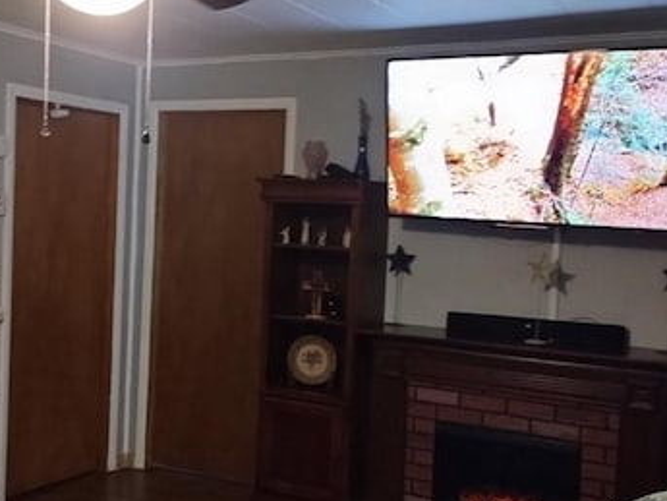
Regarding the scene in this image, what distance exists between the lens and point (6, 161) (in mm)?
4350

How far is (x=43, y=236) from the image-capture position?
15.4ft

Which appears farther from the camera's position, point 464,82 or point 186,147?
point 186,147

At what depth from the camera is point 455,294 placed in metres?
4.64

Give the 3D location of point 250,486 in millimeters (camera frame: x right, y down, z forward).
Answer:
(-445, 1261, 5097)

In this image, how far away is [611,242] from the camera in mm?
4343

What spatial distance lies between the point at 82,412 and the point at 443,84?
2540 mm

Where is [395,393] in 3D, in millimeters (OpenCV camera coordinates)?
(276, 648, 4377)

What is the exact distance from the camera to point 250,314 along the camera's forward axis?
5109 mm

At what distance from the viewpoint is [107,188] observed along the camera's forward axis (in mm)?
5105

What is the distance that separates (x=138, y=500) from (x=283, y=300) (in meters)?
1.25

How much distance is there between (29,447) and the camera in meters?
4.69

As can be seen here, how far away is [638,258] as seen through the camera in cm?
431

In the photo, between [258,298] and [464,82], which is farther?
[258,298]

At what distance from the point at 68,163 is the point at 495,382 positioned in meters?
2.37

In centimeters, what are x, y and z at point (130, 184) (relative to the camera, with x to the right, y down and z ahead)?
(-112, -36, 523)

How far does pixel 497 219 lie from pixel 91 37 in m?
2.11

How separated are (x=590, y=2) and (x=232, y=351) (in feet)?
8.34

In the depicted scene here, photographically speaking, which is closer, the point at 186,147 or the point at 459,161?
the point at 459,161

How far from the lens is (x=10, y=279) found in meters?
4.44

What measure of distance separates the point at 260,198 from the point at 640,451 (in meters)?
2.23
